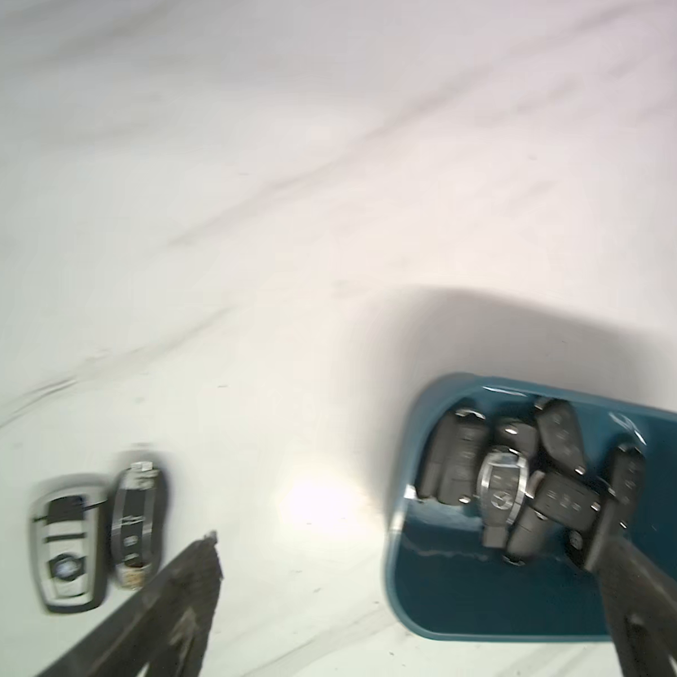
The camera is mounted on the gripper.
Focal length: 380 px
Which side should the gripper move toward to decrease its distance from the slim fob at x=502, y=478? right
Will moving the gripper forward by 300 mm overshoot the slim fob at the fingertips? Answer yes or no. Yes
